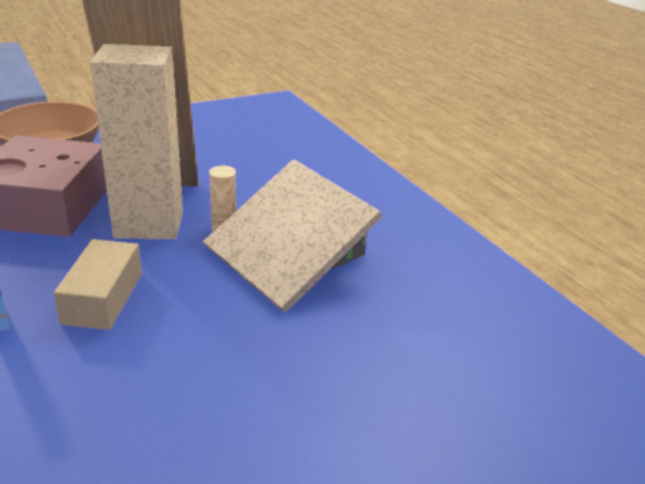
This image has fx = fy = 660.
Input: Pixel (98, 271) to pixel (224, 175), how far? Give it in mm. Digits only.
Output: 127
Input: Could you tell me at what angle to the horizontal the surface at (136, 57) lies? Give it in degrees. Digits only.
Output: 0
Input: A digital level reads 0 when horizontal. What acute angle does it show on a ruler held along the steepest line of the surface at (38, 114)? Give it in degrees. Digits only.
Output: 66
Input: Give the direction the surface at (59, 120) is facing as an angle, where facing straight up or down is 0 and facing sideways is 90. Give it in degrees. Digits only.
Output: 60
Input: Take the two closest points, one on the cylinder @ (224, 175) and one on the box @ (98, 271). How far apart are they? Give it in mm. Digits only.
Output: 78
